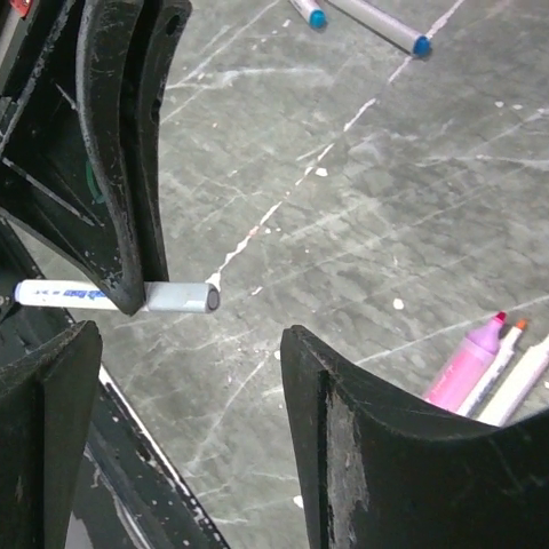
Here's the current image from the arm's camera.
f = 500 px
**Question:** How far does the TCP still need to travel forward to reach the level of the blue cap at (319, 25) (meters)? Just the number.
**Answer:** 0.309

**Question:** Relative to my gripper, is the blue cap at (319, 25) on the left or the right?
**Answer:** right

